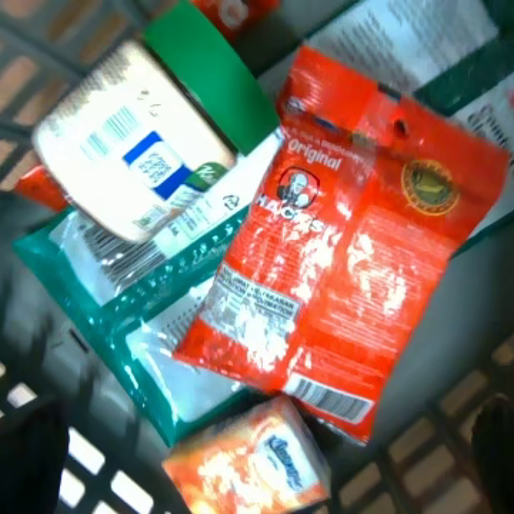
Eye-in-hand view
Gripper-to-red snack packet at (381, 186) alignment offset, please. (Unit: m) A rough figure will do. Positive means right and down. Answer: 0.05, -0.01
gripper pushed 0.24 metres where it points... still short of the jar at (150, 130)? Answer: no
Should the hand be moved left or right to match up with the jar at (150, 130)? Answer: left
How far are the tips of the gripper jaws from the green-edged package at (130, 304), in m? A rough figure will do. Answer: 0.16
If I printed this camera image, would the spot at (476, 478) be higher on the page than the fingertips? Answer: no
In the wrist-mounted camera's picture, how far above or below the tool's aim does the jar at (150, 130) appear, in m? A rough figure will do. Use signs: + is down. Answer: -0.04
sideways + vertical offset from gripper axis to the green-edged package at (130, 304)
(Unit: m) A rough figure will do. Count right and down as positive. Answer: -0.07, 0.06
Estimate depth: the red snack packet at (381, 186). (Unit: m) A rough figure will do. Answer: 0.20
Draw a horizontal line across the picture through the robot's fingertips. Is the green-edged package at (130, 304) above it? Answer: yes
